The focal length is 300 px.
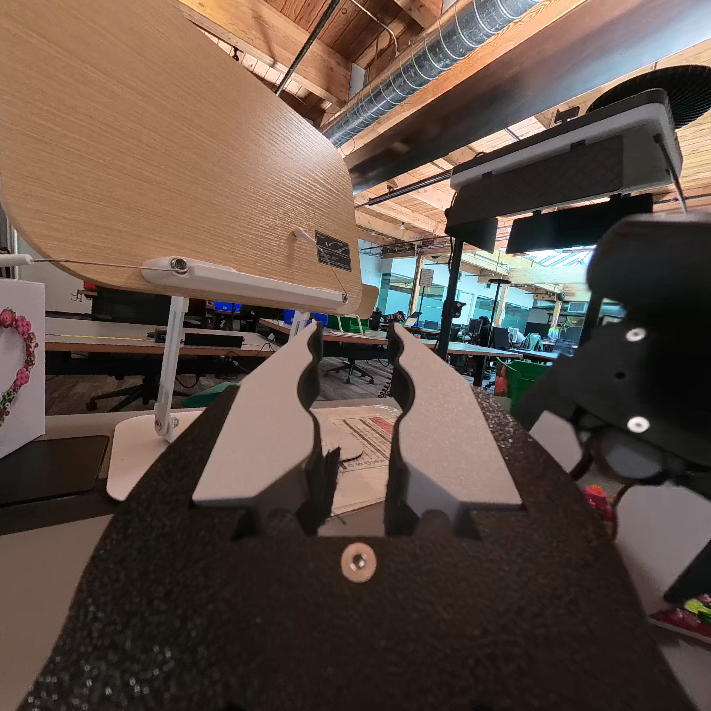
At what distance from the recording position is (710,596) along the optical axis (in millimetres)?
185

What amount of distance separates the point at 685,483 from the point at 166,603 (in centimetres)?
17.6

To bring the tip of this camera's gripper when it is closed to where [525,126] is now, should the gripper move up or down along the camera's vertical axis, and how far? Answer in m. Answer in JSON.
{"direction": "up", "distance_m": 2.715}

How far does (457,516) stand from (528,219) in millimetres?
715

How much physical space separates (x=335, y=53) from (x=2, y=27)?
3.974m

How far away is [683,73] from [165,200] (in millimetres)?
1716

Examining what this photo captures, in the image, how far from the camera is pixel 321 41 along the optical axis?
112.51 inches

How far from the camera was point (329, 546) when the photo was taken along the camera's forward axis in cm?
5.2

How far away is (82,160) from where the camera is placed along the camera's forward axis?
0.184 metres

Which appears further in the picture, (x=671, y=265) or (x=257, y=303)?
(x=257, y=303)

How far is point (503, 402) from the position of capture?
0.485 metres

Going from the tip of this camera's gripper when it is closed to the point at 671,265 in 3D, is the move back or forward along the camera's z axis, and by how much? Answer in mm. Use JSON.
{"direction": "back", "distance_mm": 78}

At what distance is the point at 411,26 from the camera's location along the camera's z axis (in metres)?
2.570

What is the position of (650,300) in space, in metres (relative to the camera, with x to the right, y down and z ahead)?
(0.080, -0.015, 0.081)

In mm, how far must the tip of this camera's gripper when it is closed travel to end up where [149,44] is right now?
274

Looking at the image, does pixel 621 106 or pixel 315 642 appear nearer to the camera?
pixel 315 642

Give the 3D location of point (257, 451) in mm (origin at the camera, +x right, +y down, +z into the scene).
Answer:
(-24, 23, 73)

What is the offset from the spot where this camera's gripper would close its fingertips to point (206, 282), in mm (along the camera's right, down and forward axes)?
(-111, -40, 71)

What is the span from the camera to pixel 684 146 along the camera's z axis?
358.6cm

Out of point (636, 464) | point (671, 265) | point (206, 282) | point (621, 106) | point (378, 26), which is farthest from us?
point (378, 26)

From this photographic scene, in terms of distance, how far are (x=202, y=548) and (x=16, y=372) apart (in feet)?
1.004

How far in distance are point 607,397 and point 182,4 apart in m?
3.822

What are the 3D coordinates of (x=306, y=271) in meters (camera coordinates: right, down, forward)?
(-0.056, -0.096, 0.341)

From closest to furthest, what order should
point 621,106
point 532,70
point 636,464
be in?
point 636,464 → point 621,106 → point 532,70

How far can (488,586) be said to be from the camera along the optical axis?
0.047m

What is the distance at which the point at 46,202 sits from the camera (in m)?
0.169

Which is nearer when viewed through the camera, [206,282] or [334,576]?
[334,576]
